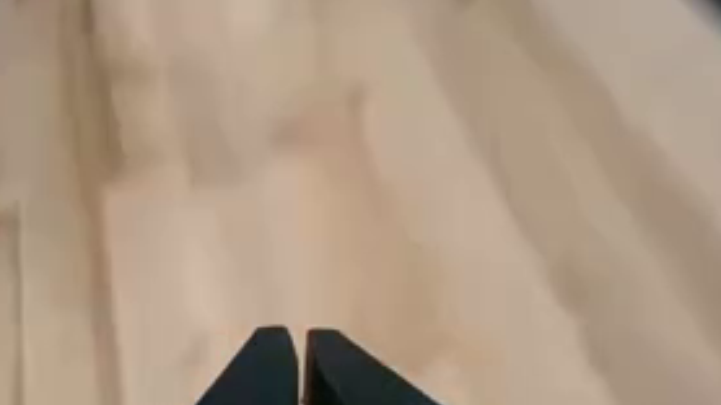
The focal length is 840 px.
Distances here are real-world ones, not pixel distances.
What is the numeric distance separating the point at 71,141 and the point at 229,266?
0.419 feet

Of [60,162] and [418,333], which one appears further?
[60,162]

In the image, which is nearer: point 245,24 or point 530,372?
point 530,372

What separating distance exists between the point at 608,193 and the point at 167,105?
8.74 inches

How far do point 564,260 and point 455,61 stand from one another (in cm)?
13.2

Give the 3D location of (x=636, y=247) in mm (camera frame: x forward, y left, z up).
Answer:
(364, -110, -19)

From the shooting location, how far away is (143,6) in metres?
0.501

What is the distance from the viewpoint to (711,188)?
37.9cm

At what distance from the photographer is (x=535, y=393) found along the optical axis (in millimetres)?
324

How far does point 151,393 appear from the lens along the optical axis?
33.4 centimetres

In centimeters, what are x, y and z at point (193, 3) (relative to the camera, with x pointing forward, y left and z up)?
(49.5, 10.1, 11.9)

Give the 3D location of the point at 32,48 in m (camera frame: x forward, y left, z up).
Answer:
(0.485, 0.198, 0.094)

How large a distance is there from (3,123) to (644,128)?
32.7cm

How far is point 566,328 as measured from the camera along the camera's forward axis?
0.342m

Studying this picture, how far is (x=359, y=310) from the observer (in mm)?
353

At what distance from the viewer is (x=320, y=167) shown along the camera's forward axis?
405mm

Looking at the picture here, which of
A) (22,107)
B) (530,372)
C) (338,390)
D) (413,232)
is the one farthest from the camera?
(22,107)

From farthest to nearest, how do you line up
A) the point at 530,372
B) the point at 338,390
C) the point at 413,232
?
the point at 413,232 > the point at 530,372 > the point at 338,390

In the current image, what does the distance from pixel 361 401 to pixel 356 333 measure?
0.264 meters

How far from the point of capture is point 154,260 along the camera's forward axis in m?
0.376

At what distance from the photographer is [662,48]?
43.7 cm

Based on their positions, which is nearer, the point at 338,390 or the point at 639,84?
the point at 338,390

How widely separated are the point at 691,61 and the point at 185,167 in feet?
0.812
